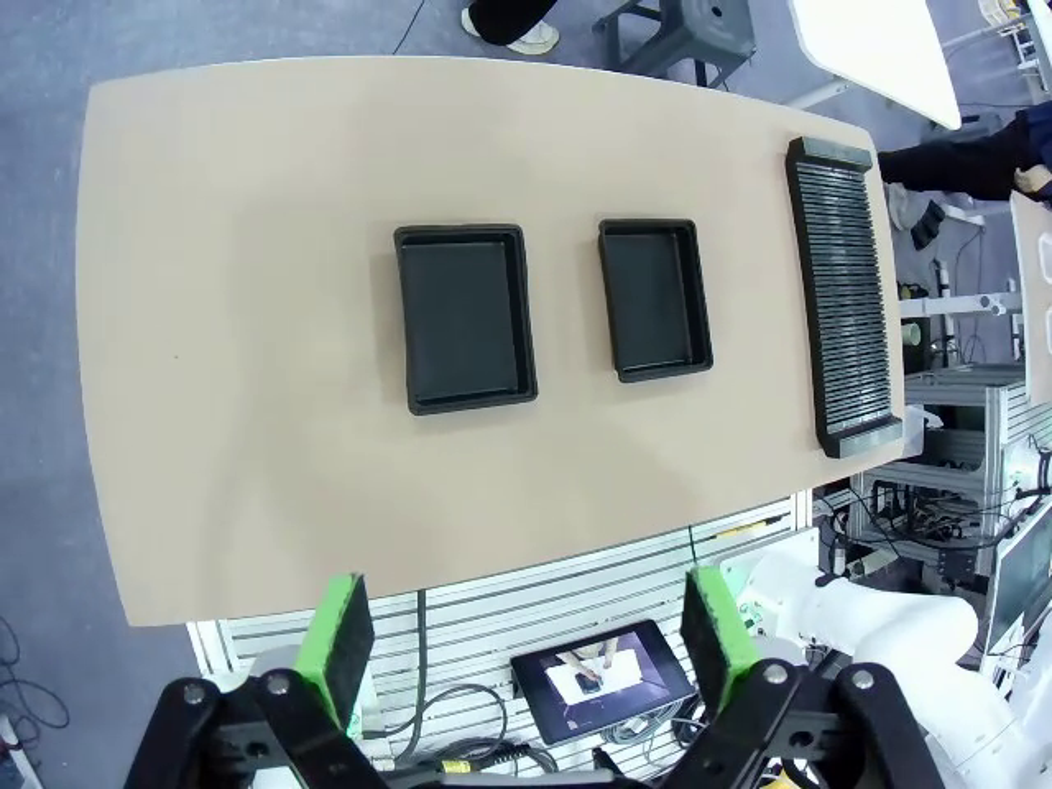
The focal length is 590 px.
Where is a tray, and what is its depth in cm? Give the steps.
Pixel: (469, 346)
Endpoints: (404, 322), (527, 312)
Size in the image = sqrt((527 - 404)^2 + (322 - 312)^2) = 123 px
True size: about 13.1 cm
Depth = focal length * true size / size in the image = 590 * 13.1 / 123 = 62.8 cm
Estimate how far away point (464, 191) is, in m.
0.618
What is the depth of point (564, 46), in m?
1.584
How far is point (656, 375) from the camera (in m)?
0.677
